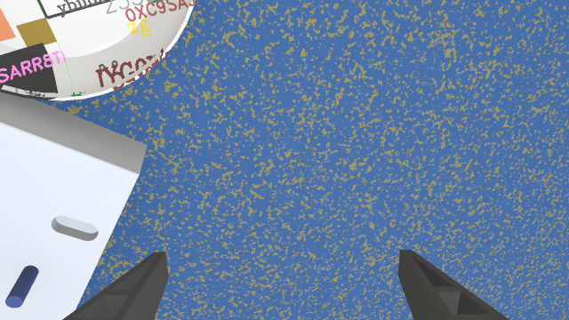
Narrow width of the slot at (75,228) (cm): 1
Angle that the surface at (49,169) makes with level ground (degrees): 0
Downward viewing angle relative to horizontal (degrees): 63
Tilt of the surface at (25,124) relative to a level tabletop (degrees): 90
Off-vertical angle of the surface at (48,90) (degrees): 45
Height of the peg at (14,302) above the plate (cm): 2
